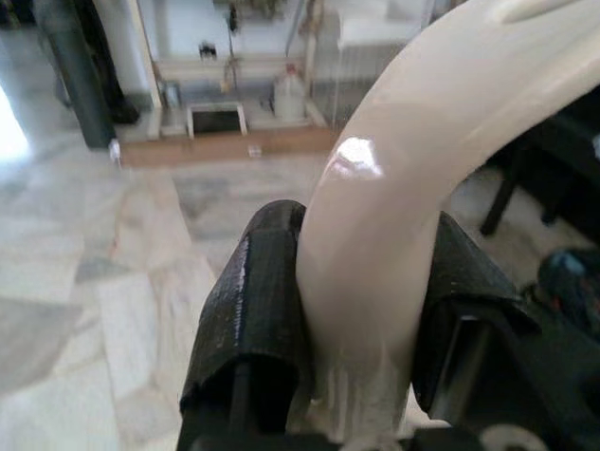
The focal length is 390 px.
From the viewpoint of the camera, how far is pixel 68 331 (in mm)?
920

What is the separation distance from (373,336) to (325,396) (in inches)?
0.69

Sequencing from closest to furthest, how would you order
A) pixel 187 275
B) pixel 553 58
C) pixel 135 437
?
pixel 553 58, pixel 135 437, pixel 187 275

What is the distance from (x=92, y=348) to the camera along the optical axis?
0.890 meters

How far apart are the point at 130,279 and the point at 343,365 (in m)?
1.094

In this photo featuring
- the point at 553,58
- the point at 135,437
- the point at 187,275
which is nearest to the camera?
the point at 553,58

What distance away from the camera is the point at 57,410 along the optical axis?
79.2 cm

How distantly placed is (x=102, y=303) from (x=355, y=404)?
1062mm

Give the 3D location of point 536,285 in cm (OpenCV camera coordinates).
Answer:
(54.0, 13.6, 87.6)

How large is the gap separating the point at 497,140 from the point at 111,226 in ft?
4.270

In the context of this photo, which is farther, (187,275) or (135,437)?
(187,275)

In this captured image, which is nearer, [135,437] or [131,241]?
[135,437]

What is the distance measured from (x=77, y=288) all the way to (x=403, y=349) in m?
1.138

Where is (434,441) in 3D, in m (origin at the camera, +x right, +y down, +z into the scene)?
(0.025, 0.039, 0.070)

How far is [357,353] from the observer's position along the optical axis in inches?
2.47

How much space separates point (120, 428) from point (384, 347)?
2.910 ft

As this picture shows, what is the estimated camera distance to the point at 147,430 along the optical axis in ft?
2.528

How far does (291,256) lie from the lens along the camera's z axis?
68 mm

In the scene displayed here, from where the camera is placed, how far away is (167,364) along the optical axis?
2.854ft

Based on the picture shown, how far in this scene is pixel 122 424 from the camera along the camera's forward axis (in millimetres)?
776

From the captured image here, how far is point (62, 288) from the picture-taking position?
1.015m

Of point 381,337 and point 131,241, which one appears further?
point 131,241

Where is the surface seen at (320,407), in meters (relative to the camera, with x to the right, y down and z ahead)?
(0.004, 0.034, 0.071)
